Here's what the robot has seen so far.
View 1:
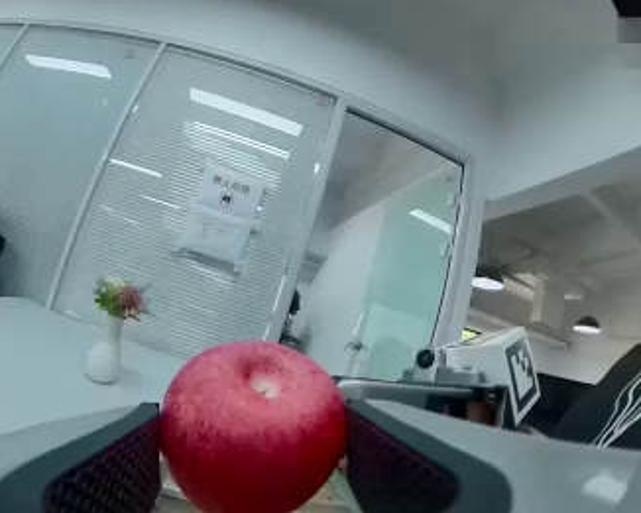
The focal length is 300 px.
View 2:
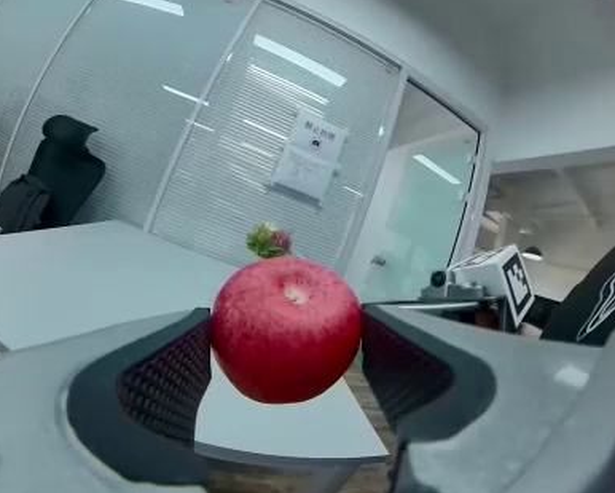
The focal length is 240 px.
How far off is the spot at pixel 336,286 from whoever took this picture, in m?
0.1 m

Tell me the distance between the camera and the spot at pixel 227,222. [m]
1.3 m

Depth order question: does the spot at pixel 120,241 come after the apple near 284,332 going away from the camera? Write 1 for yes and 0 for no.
1

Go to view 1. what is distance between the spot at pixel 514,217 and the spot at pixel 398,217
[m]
0.9 m

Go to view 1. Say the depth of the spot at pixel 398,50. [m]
1.9 m

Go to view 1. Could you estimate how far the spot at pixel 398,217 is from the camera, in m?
1.9 m

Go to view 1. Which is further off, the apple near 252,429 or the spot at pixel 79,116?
the spot at pixel 79,116

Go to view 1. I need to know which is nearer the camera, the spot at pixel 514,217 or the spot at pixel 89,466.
the spot at pixel 89,466

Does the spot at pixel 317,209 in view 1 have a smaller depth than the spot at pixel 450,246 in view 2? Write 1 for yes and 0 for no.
1

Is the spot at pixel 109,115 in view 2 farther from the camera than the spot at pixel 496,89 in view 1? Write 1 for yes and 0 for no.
0

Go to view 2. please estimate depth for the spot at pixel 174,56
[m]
1.0 m

